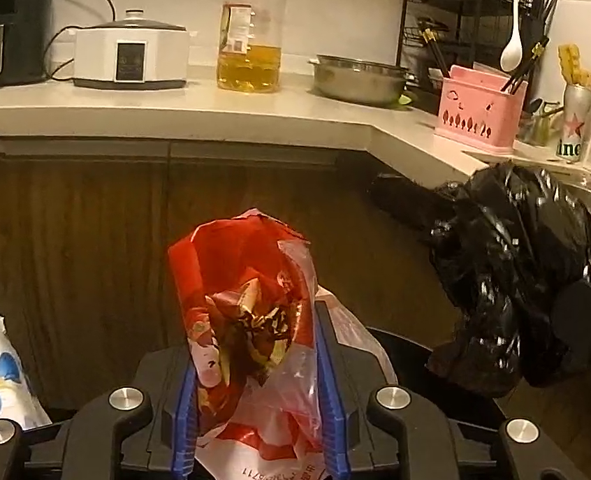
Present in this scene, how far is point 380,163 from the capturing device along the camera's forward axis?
0.732 metres

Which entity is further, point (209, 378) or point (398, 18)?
point (398, 18)

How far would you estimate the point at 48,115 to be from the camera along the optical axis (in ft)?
1.892

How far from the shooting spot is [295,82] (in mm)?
1205

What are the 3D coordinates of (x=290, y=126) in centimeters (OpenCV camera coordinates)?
(-0.7, -18.5, 69.2)

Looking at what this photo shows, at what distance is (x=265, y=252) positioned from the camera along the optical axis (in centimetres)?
10.7

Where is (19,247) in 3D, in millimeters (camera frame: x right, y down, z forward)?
(-494, 21, 665)

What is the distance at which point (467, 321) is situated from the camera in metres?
0.116

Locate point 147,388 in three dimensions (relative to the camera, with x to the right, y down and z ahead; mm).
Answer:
(-31, 32, 85)

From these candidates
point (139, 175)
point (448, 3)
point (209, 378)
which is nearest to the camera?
point (209, 378)

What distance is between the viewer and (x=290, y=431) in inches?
4.19

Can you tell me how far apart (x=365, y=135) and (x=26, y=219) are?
24.05 inches

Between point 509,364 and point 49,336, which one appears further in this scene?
point 49,336

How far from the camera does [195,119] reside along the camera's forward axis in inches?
25.54

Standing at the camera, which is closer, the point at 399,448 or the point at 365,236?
the point at 399,448

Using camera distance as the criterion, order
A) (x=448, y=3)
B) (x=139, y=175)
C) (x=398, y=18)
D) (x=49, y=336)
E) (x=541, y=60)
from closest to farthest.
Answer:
1. (x=139, y=175)
2. (x=49, y=336)
3. (x=541, y=60)
4. (x=448, y=3)
5. (x=398, y=18)

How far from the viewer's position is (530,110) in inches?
36.72

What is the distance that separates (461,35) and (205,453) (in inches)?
55.41

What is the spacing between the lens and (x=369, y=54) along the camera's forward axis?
1.237 meters

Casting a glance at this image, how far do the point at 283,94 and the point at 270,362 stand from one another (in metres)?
0.977

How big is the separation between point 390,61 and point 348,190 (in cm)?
69.6

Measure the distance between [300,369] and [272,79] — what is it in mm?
983

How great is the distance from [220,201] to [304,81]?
64.4cm
